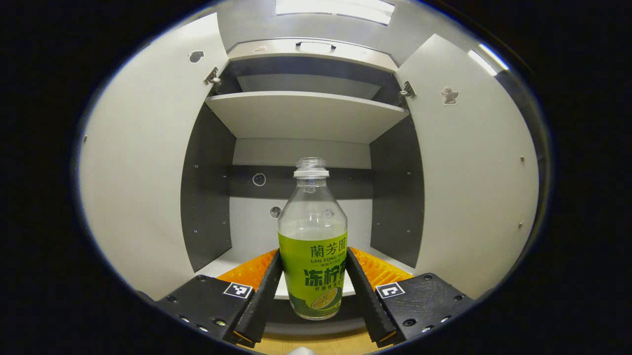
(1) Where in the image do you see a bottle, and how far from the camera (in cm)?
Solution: x=312, y=246, 10.3 centimetres
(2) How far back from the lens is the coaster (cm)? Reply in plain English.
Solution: I can't tell, because I don't see any coaster.
